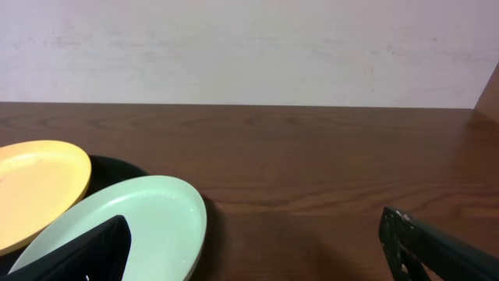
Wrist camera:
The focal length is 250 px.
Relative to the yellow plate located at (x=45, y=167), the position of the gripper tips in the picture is lower.
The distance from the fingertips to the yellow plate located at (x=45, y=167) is 15.4 inches.
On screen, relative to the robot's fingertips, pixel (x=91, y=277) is lower.
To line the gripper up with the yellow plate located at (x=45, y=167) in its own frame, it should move 11.5 inches left and 4.5 inches down.
